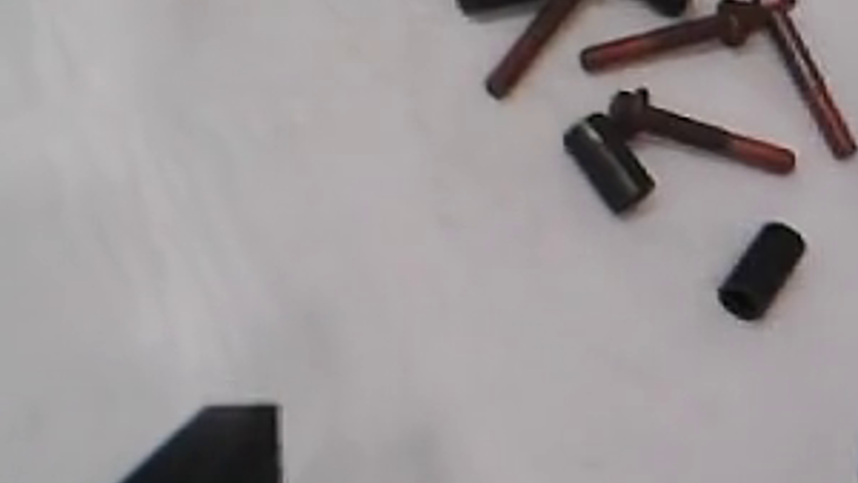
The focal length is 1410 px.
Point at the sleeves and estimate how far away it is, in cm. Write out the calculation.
Position in the image: (762, 270)
Edges: (733, 315), (791, 227)
Span in the image = sqrt((791 - 733)**2 + (315 - 227)**2) = 105 px
Physical span ~ 3.7 cm
Distance = focal length * physical span / span in the image = 1410 * 3.7 / 105 = 49.7 cm
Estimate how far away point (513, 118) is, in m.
0.490
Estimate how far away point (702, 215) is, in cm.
49.5
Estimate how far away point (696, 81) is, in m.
0.523
